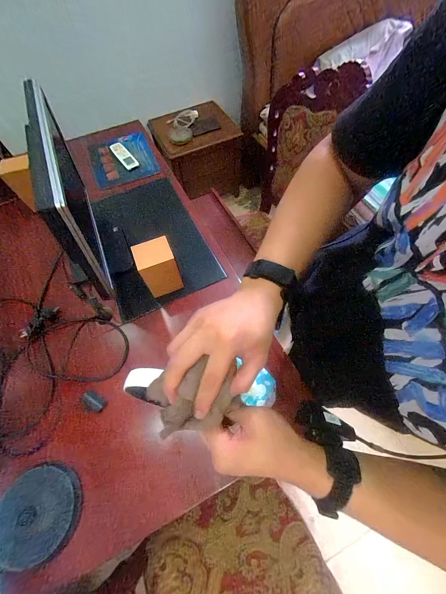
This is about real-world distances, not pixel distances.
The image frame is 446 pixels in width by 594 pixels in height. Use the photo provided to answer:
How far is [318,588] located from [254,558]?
166 mm

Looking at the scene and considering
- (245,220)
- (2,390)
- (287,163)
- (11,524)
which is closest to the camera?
(11,524)

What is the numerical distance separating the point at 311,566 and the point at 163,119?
1844 millimetres

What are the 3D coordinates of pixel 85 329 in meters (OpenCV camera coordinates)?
(-0.361, 0.086, 0.635)

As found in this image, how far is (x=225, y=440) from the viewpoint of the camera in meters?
0.247

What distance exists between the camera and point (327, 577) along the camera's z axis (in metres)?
0.619

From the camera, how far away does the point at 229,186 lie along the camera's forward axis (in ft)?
5.271

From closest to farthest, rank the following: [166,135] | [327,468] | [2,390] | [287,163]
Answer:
1. [327,468]
2. [2,390]
3. [287,163]
4. [166,135]

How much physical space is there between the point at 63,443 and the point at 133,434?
0.155m

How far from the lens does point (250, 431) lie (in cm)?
25.7

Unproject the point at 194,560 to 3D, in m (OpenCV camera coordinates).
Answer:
(-0.076, 0.691, 0.636)

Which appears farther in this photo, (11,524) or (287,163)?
(287,163)

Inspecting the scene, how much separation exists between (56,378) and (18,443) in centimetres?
13.9

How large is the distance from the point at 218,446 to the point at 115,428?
1.353ft

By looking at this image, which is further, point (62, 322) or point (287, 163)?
point (287, 163)

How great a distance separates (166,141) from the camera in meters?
1.266

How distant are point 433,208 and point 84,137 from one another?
1.179 metres

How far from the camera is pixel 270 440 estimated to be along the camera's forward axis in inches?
10.08

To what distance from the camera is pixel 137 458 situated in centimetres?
51.6

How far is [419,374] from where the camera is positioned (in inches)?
8.56

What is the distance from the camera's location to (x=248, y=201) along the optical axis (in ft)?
5.739

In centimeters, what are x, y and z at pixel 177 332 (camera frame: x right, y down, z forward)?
(-12.5, 9.6, 66.3)

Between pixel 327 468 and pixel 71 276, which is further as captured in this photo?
pixel 71 276
